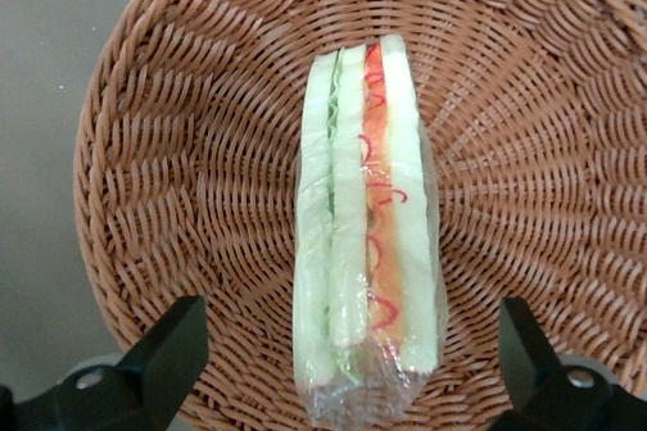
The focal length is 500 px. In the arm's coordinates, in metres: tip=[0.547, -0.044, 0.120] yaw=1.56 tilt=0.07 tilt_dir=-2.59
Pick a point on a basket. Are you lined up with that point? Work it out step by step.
Basket: pixel (557, 153)
Where the gripper would land: (356, 304)
Gap right in the image ≈ 0.095 m
Gap up in the image ≈ 0.036 m
Image right, in the arm's axes = (cos(yaw), sin(yaw)) = (cos(1.56), sin(1.56)) = (0.011, 1.000)
Image up, in the arm's axes = (-sin(yaw), cos(yaw)) = (-1.000, 0.011)
Move = gap right · image right + gap up · image up = 0.095 · (0.011, 1.000) + 0.036 · (-1.000, 0.011) = (-0.035, 0.095) m
New position = tip + move = (0.547, -0.044) + (-0.035, 0.095) = (0.512, 0.051) m
Length of the move = √((-0.035)² + 0.095²) = 0.101 m
Lined up (within 0.02 m)? 0.101 ≥ 0.02, so no
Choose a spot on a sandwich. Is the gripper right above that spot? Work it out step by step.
Sandwich: pixel (366, 241)
Where the gripper would land: (356, 304)
Gap right in the image ≈ 0.003 m
Gap up in the image ≈ 0.017 m
Image right, in the arm's axes = (cos(yaw), sin(yaw)) = (cos(1.56), sin(1.56)) = (0.011, 1.000)
Image up, in the arm's axes = (-sin(yaw), cos(yaw)) = (-1.000, 0.011)
Move = gap right · image right + gap up · image up = 0.003 · (0.011, 1.000) + 0.017 · (-1.000, 0.011) = (-0.017, 0.003) m
New position = tip + move = (0.547, -0.044) + (-0.017, 0.003) = (0.530, -0.041) m
Length of the move = √((-0.017)² + 0.003²) = 0.017 m
Lined up (within 0.02 m)? 0.017 < 0.02, so yes
